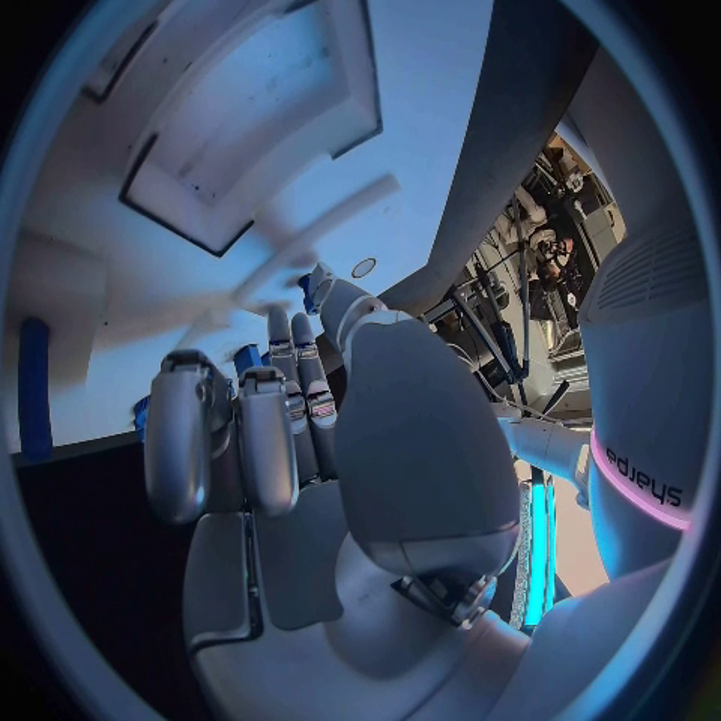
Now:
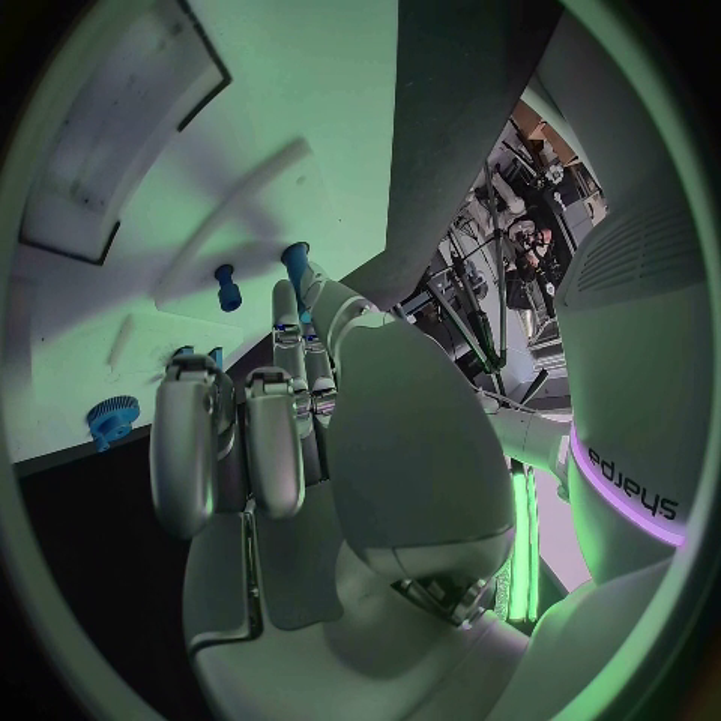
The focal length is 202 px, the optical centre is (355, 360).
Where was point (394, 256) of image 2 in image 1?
[430, 270]
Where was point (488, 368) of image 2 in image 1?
[511, 378]
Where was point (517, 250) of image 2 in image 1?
[538, 259]
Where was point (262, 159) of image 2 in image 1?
[361, 188]
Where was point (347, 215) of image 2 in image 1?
[407, 236]
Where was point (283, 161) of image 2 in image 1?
[375, 191]
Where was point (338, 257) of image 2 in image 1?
[391, 271]
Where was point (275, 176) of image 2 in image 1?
[367, 203]
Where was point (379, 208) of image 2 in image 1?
[431, 230]
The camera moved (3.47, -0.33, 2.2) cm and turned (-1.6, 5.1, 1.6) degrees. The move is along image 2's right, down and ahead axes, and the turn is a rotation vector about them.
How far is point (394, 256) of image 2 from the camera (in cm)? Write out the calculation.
Match in image 1: (430, 270)
Lens distortion: too large to triangulate
Depth: about 27.5 cm
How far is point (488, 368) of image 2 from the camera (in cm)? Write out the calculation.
Match in image 1: (511, 378)
Lens distortion: too large to triangulate
Depth: about 60.5 cm
